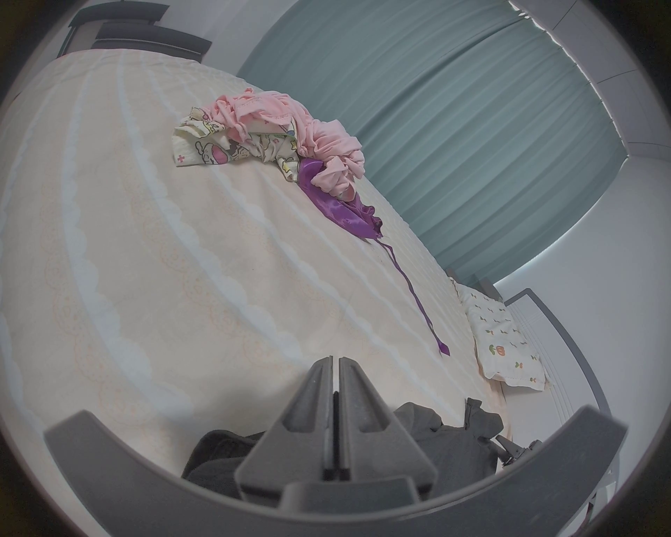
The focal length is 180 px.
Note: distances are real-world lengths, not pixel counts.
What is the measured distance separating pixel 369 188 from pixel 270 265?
800 mm

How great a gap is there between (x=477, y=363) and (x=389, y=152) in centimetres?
136.6

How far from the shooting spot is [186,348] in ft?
0.252

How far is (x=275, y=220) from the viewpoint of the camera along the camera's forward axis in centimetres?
19.3

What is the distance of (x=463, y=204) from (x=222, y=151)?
1.471 metres

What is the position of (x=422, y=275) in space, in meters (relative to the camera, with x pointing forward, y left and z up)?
(0.543, -0.278, -0.022)

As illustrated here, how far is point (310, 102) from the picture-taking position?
1125 mm

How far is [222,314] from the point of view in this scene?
0.336 feet

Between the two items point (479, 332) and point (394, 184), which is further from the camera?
point (394, 184)

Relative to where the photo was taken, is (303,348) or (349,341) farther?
(349,341)

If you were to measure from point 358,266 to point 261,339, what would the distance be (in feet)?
0.603

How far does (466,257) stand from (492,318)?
0.694 m

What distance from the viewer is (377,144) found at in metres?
1.162

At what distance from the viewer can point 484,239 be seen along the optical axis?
1158 mm

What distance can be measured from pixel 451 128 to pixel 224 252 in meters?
1.541

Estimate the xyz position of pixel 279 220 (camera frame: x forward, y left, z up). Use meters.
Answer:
(0.201, 0.064, 0.056)

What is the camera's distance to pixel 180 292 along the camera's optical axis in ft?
0.296

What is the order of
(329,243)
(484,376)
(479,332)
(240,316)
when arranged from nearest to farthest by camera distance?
(240,316) → (329,243) → (484,376) → (479,332)

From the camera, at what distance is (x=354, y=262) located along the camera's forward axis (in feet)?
0.871

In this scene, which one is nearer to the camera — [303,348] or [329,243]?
[303,348]

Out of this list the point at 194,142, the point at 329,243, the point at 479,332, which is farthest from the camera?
the point at 479,332

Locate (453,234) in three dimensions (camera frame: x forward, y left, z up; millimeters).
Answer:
(1243, -916, 263)

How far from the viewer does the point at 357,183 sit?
2.200ft
